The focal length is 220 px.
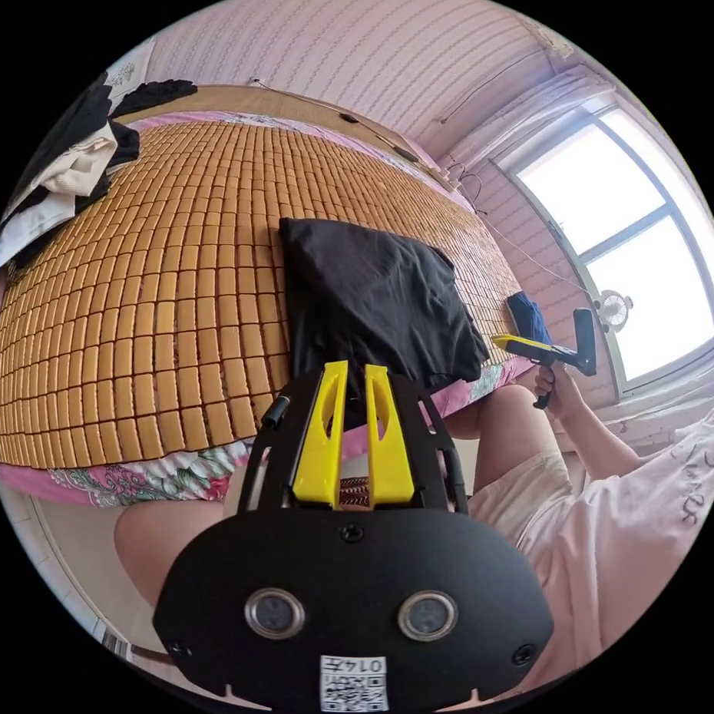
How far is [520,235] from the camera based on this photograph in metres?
1.241

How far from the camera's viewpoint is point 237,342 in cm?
21.6

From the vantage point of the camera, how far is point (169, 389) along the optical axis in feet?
0.539

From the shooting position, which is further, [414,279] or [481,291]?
[481,291]

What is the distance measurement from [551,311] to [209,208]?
1918 millimetres

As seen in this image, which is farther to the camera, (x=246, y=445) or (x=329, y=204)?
(x=329, y=204)

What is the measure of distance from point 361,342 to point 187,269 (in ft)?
0.790

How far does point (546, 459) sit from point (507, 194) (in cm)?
200.4

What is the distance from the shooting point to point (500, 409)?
1.531 feet

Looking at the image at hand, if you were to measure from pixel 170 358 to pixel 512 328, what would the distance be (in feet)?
2.933

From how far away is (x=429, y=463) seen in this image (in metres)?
0.067

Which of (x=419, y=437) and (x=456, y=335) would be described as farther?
(x=456, y=335)

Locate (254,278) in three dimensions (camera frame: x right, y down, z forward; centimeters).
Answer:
(-13.2, -10.1, 25.0)

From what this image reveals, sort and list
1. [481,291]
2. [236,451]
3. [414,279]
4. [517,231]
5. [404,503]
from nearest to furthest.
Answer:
1. [404,503]
2. [236,451]
3. [414,279]
4. [481,291]
5. [517,231]

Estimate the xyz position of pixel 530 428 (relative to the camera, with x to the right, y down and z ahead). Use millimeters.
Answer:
(390, 157, 373)

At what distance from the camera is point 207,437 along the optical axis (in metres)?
0.170

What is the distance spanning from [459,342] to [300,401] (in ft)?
1.250

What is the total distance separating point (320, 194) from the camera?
0.381m

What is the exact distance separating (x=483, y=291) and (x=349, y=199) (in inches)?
19.37

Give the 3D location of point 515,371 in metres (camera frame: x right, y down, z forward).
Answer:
(0.518, 0.046, 0.591)

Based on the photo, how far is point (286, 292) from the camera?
262 mm

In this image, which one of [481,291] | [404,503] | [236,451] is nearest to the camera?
[404,503]

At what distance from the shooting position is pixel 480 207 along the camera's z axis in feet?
4.744
